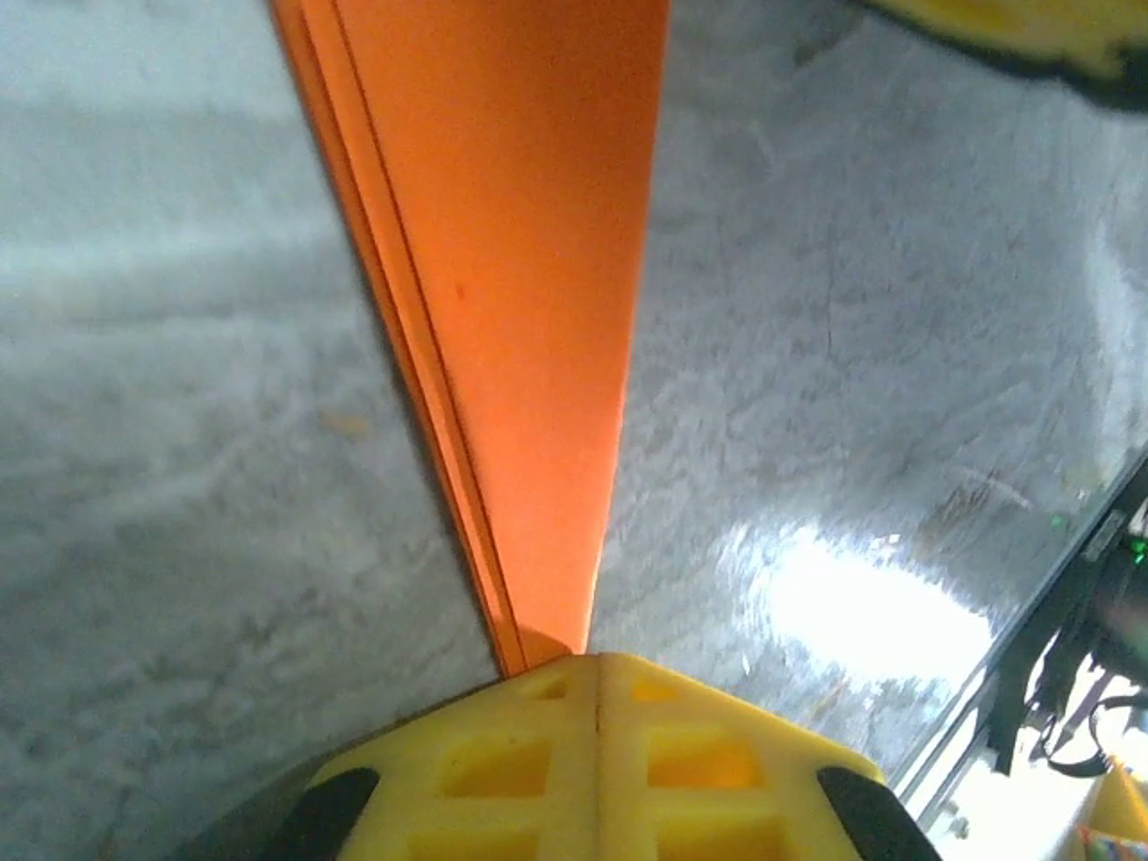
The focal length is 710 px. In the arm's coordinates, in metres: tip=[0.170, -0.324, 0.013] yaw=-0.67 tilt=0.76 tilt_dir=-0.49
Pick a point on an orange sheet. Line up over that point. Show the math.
Orange sheet: at (485, 126)
Spot straight below the gripper: (580, 687)
Offset right in the picture ≈ -0.013 m
Offset up in the picture ≈ 0.069 m
Picture right, in the arm's axes = (cos(yaw), sin(yaw)) = (cos(-0.67), sin(-0.67)) = (0.784, -0.621)
Picture up, in the arm's axes = (-sin(yaw), cos(yaw)) = (0.621, 0.784)
Move = offset right × picture right + offset up × picture up = -0.013 × (0.784, -0.621) + 0.069 × (0.621, 0.784) = (0.033, 0.062) m
New position = tip + move = (0.170, -0.324) + (0.033, 0.062) = (0.203, -0.262) m
Length of the move = √(0.033² + 0.062²) = 0.070 m
Lined up already (within 0.02 m)? 0.070 ≥ 0.02, so no
